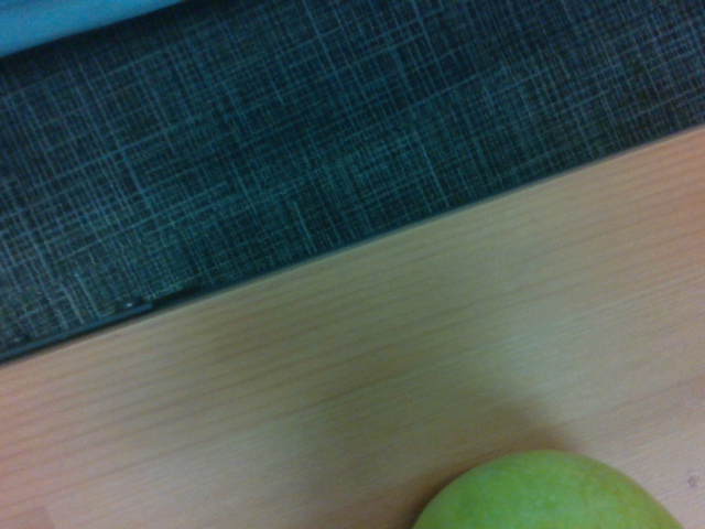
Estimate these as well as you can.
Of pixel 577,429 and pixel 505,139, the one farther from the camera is pixel 505,139.
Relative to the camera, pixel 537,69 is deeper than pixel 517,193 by 18.9 inches.
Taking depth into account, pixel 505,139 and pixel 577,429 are 20.2 inches apart.
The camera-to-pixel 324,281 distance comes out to 8.1 inches.
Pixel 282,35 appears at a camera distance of 26.1 inches.
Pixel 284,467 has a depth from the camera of 8.1 inches.
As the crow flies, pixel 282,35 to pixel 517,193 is 20.2 inches.
